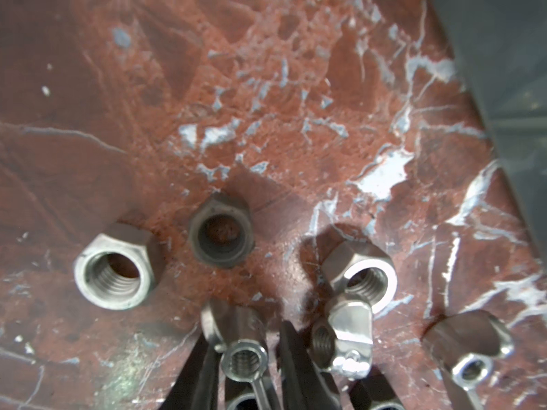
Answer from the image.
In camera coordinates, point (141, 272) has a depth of 0.070 m.
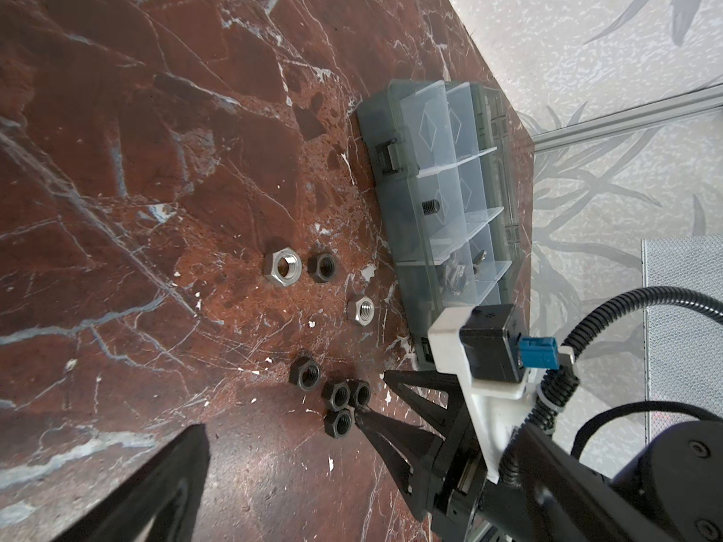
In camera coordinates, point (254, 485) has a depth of 0.207 m.
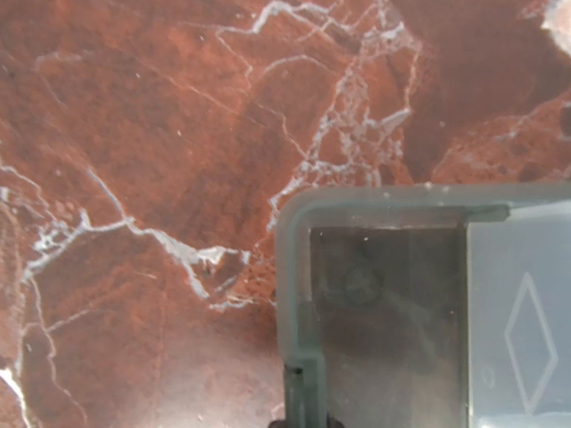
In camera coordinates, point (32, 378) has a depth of 0.127 m.
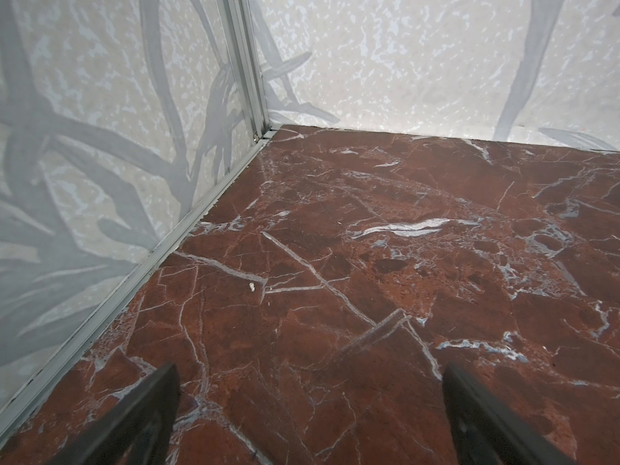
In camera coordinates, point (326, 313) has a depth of 0.205 m.
